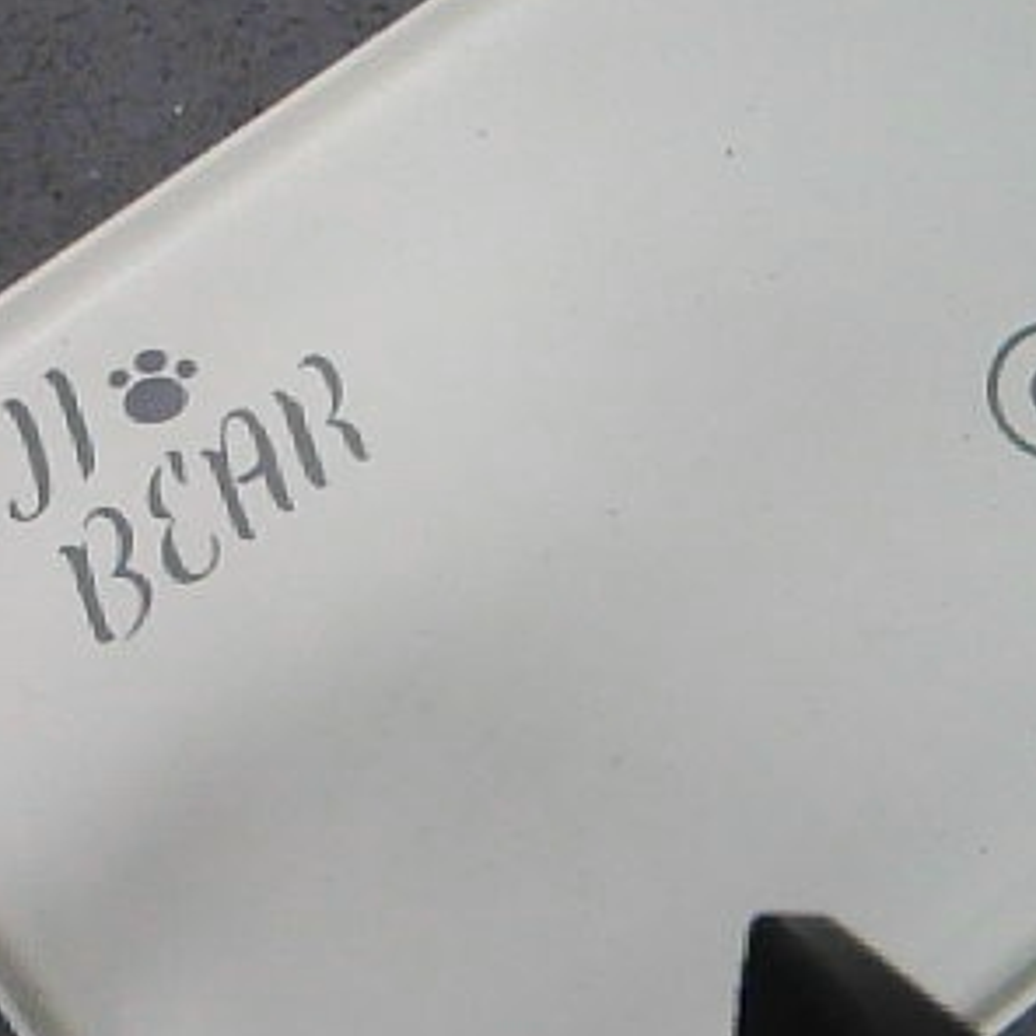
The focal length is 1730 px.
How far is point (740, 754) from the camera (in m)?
0.38
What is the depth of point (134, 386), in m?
0.42
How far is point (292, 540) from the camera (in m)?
0.40
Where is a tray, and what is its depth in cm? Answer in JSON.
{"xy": [820, 404], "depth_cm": 40.1}
